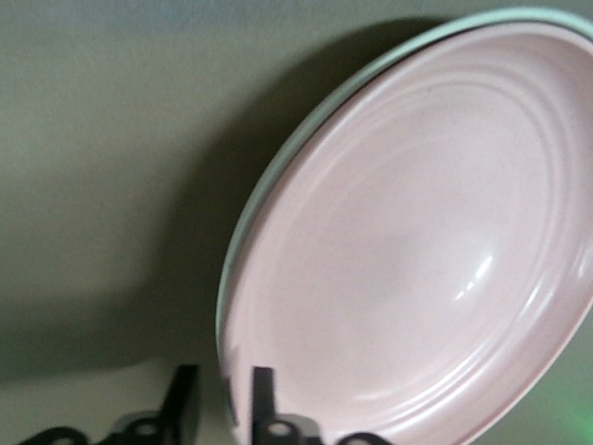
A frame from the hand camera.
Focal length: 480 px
1. lateral delta fingertips to the pink plate near (423,257)
No need to be exact.
Right by 77mm
2. Does the TCP fall short of the pink plate near (423,257) after 40mm along its heading? (Y/N)
N
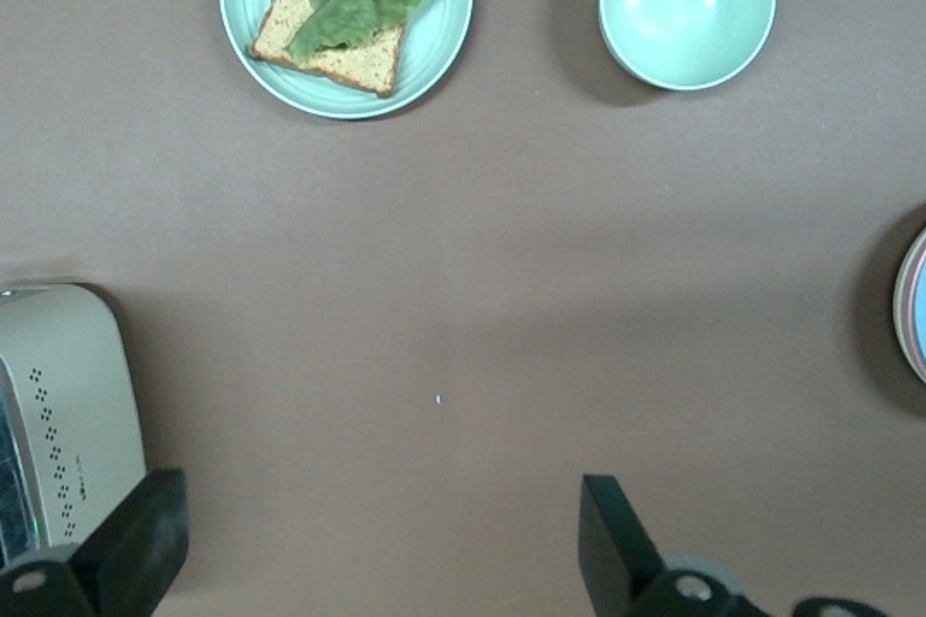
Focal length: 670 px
3. lateral delta fingertips to the blue plate near (438,26)
No need to be exact.
Right by 20mm
4. Does the TCP fall short of the blue plate near (438,26) after 700mm along its heading? (Y/N)
N
